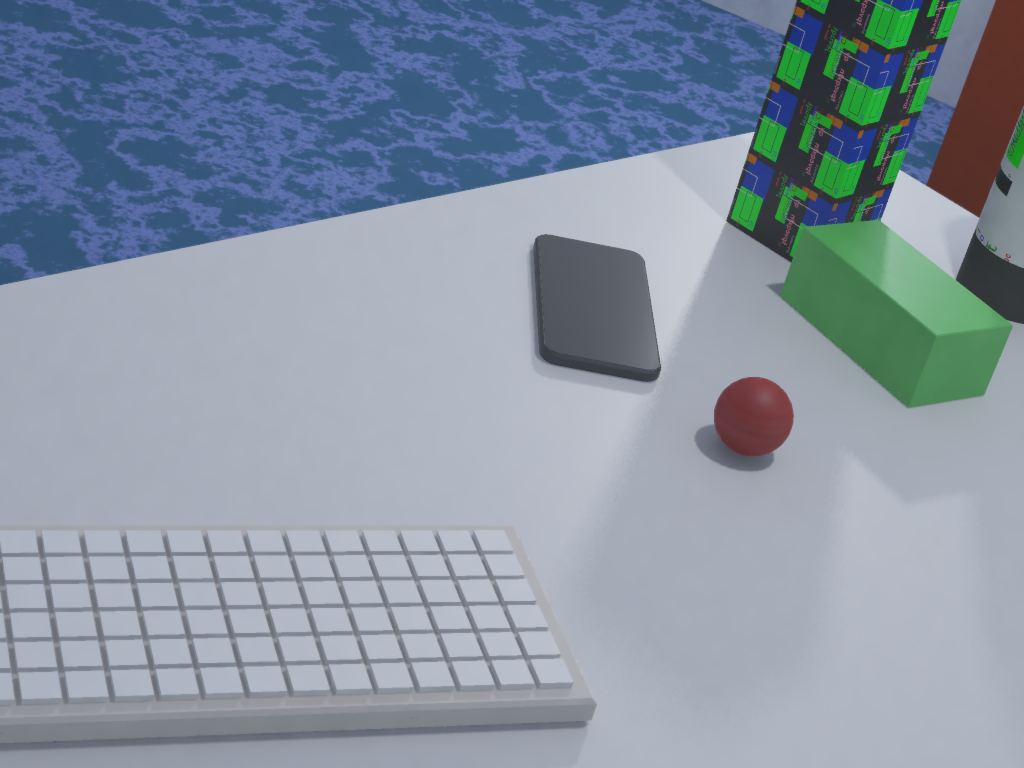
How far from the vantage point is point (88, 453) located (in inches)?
38.98

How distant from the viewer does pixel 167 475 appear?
3.247ft

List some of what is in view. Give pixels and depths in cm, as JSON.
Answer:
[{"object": "ball", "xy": [753, 416], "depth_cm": 110.1}]

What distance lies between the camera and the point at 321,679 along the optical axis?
0.863 m

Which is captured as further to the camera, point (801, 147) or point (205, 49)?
point (205, 49)

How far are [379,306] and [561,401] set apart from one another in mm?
128

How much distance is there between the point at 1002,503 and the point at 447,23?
2.382 metres

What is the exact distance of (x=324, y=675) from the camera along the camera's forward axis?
865 millimetres

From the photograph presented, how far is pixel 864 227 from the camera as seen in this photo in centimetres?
129.6

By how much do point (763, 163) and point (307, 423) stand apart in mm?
436

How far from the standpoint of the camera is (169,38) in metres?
3.087

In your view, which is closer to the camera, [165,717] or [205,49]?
[165,717]

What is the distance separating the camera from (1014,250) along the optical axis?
1.329 metres

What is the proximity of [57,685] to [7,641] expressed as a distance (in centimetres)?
3.6

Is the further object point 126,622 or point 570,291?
point 570,291

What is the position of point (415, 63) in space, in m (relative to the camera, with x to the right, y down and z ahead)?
(-0.156, -0.518, 3.222)

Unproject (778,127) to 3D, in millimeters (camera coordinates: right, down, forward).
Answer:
(178, -171, 1330)

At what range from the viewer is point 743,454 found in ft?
3.673
